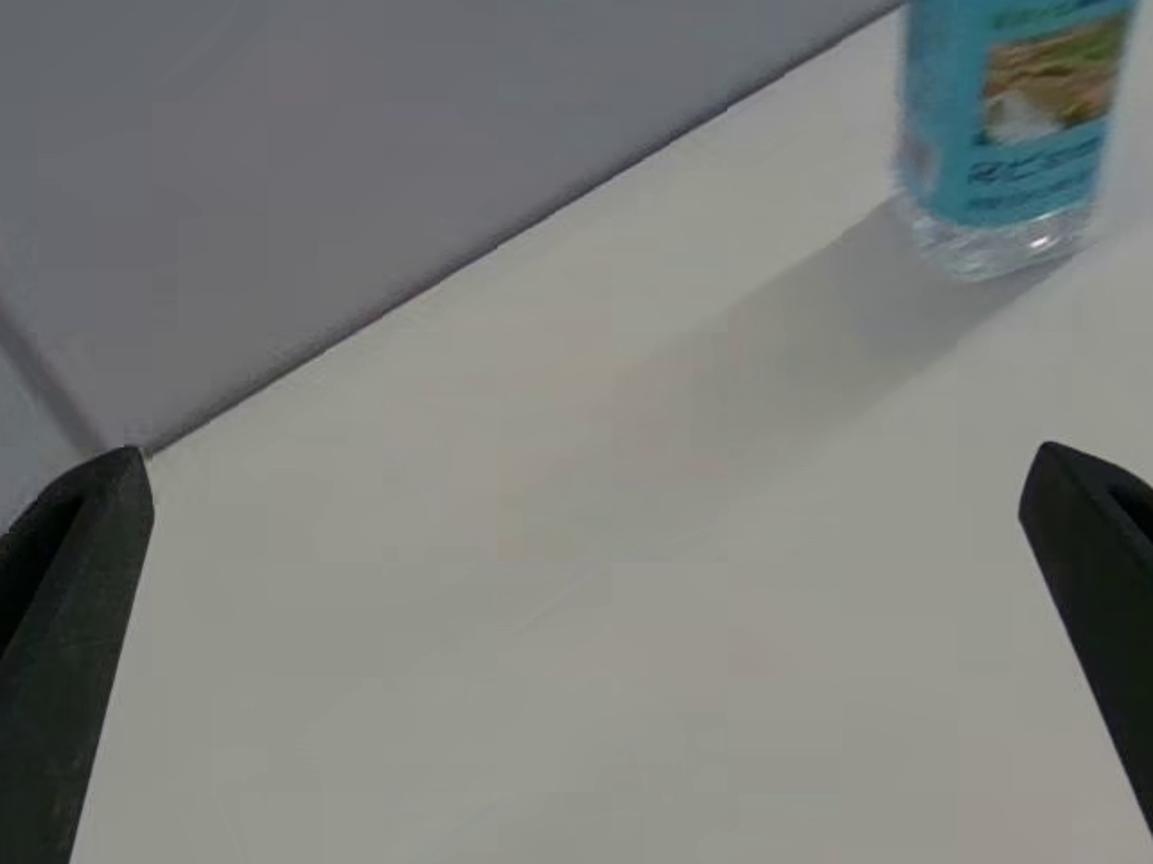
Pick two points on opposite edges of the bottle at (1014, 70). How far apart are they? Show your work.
Real span ≈ 6.0 cm
Edge pixels: (902, 58), (1117, 81)
Apparent span = √((1117 - 902)² + (81 - 58)²) = 216 px
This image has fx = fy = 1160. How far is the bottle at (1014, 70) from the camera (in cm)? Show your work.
Depth = focal length × real span / apparent span = 1160 × 6.0 / 216 = 32.2 cm
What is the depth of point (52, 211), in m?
0.342
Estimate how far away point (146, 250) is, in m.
0.367
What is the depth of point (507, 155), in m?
0.422
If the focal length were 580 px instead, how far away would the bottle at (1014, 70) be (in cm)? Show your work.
Depth = focal length × real span / apparent span = 580 × 6.0 / 216 = 16.1 cm
